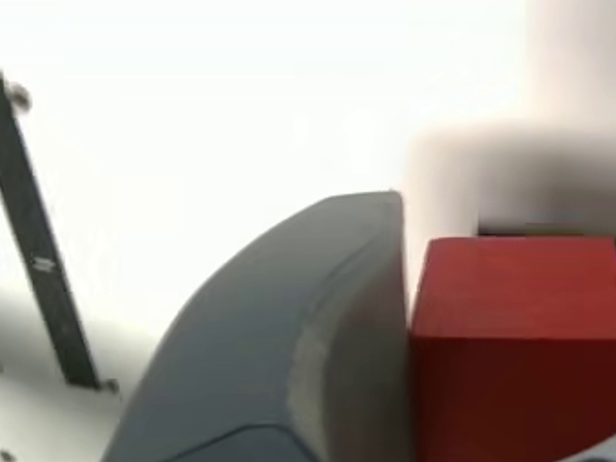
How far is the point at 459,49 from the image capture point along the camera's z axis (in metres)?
0.206

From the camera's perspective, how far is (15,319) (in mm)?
334

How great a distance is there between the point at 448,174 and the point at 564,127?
0.129ft

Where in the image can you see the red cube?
(522,350)

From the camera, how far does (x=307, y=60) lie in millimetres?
225

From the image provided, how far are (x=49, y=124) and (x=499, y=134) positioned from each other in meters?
0.163

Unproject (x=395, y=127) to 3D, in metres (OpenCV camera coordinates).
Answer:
(0.028, -0.033, 0.224)

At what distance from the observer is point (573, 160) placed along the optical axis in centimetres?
20.8

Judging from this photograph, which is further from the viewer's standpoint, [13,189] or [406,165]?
[13,189]

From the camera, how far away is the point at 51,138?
10.87 inches

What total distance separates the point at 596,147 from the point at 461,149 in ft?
0.136

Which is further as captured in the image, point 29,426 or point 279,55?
point 29,426

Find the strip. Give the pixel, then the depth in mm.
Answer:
(29, 229), 303 mm

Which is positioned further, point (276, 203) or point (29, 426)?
point (29, 426)

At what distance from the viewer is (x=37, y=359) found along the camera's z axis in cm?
34.3

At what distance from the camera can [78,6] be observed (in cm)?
24.5

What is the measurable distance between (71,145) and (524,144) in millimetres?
164

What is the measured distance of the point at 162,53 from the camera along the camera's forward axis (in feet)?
0.794

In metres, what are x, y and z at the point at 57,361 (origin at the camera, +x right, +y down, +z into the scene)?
(-0.113, 0.060, 0.339)
